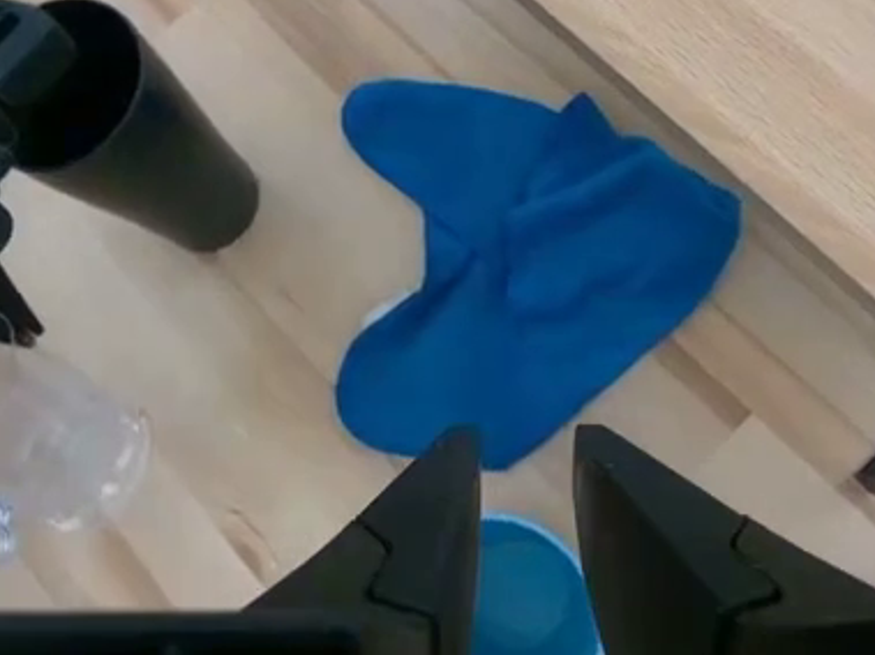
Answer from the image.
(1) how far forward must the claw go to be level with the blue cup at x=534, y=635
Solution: 17.4 cm.
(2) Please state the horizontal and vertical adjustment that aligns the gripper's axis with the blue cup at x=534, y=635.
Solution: 2.0 cm right / 19.6 cm down.
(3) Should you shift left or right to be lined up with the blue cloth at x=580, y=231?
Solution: Right.
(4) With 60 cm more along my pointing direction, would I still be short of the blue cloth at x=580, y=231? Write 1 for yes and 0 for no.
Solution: 0
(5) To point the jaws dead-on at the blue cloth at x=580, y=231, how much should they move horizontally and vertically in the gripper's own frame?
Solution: 4.4 cm right / 2.9 cm down.
